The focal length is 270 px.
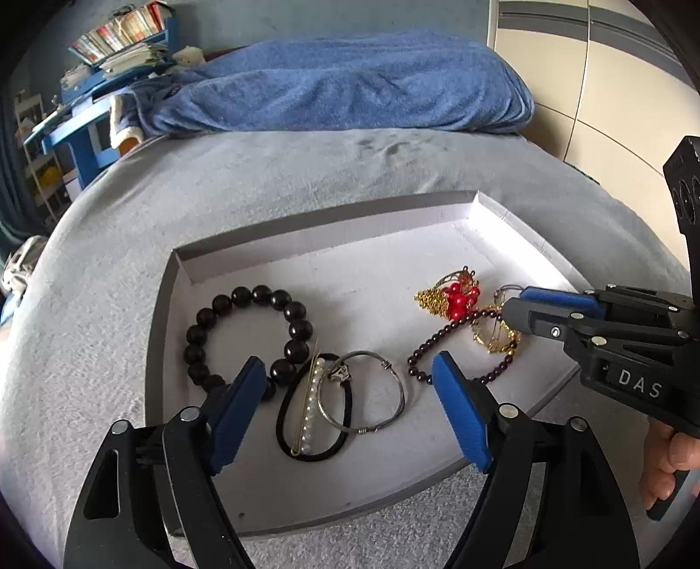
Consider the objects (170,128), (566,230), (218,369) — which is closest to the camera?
(218,369)

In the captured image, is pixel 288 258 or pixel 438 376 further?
pixel 288 258

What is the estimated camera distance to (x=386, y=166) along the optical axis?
0.372 m

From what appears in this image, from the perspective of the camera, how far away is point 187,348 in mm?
139

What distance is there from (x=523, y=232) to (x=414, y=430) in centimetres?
20.0

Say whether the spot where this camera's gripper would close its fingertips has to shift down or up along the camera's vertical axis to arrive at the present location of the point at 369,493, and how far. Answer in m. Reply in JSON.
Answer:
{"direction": "down", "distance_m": 0.062}

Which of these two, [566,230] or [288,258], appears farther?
[566,230]

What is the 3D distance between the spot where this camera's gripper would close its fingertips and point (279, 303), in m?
0.067

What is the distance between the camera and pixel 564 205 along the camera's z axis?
1.165 ft

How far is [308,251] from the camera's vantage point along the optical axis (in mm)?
220

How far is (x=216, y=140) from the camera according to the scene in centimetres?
54.7

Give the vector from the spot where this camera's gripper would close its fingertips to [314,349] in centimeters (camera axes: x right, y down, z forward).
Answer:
(-2.1, 0.1, 2.7)

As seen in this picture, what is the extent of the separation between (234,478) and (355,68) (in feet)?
3.038

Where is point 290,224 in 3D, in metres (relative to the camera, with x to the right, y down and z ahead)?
(-0.046, -0.050, 0.202)

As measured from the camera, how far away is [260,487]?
0.325 feet

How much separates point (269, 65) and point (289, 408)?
1025 mm

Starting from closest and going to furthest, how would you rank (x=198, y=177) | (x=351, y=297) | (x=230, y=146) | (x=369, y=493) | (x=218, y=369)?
1. (x=369, y=493)
2. (x=218, y=369)
3. (x=351, y=297)
4. (x=198, y=177)
5. (x=230, y=146)

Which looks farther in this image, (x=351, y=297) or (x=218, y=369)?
(x=351, y=297)

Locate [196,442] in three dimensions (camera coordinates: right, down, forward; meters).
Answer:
(-0.045, 0.045, 0.060)

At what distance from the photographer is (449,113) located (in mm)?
636

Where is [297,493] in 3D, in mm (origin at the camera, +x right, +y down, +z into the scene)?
(-25, 97, 99)

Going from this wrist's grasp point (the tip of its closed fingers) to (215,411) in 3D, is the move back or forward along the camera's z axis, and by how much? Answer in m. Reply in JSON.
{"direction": "back", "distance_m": 0.058}

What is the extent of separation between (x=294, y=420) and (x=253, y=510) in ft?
0.180

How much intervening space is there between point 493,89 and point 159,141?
39.15 inches

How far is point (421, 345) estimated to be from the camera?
15.8 cm

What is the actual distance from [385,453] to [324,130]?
29.73 inches

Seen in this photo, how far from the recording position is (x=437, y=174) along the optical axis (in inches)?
14.54
